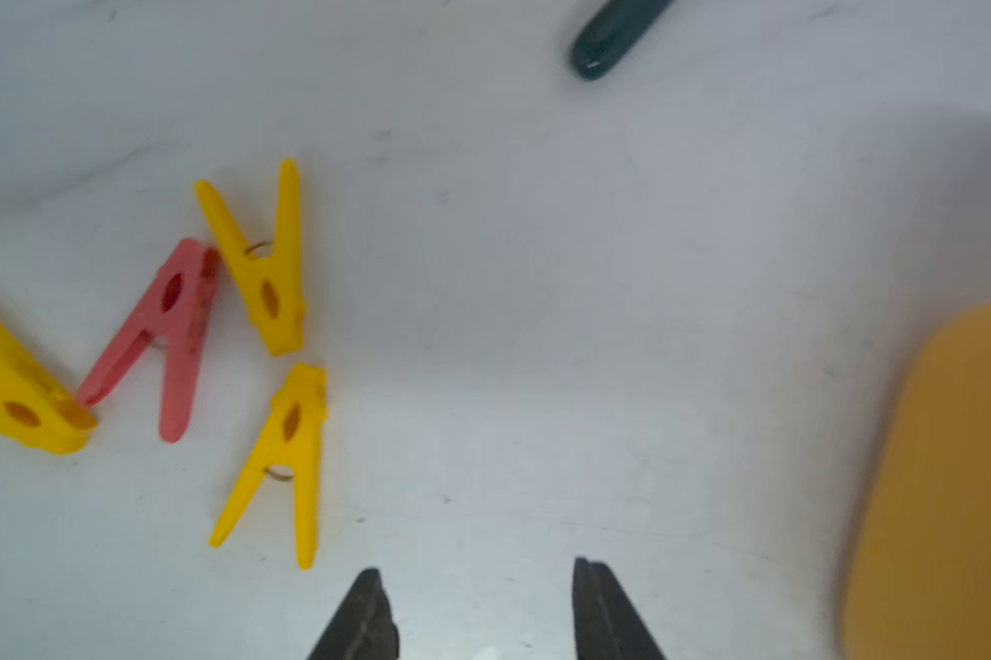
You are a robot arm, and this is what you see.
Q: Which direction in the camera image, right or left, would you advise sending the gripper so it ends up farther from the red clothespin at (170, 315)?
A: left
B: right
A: B
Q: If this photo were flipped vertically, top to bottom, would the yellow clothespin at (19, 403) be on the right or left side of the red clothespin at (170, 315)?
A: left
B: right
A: A
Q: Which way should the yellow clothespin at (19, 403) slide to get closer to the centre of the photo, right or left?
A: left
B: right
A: B
